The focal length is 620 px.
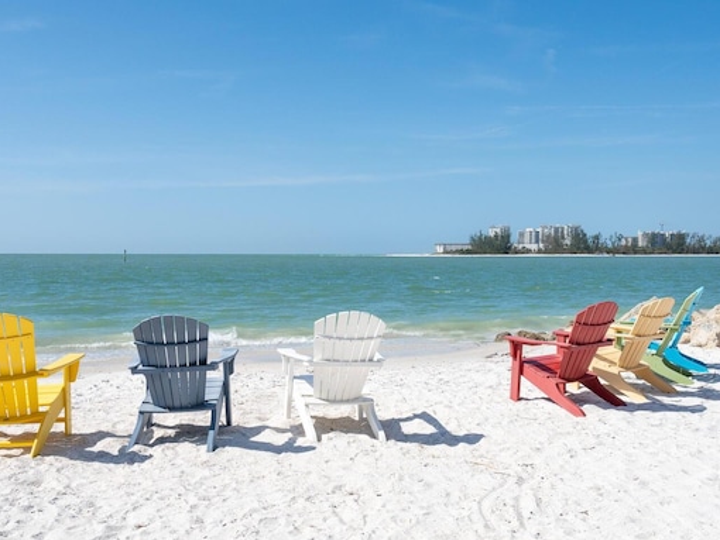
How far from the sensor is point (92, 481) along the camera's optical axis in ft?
13.3

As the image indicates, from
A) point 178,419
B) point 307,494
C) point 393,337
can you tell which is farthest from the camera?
point 393,337

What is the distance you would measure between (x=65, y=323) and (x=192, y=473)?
1626cm

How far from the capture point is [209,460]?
4.50 meters

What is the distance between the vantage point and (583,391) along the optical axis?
6.84m

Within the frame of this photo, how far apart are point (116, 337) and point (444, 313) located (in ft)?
35.7

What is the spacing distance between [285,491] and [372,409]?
1.37 m

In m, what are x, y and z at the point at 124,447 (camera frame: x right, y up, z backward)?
(-1.80, -1.36, -4.77)

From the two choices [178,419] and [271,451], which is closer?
[271,451]

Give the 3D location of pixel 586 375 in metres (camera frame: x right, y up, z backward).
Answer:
(2.25, -1.05, -6.20)

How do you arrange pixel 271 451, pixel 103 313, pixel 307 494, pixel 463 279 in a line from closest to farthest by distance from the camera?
pixel 307 494, pixel 271 451, pixel 103 313, pixel 463 279

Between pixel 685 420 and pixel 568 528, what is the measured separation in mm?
2869

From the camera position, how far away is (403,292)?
3335 cm

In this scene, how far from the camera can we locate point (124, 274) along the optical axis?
5261cm

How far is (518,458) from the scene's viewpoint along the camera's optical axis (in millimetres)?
4579

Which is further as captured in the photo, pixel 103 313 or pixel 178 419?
pixel 103 313

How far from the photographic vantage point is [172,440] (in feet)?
16.5

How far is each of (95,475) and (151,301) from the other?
78.3 feet

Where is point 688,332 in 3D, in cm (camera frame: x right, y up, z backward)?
(608, -115, -1157)

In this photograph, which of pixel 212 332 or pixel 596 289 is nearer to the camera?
pixel 212 332

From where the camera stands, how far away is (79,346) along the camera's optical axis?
45.1 feet

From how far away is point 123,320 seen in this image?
62.9 ft

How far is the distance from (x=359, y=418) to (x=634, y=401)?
2908mm
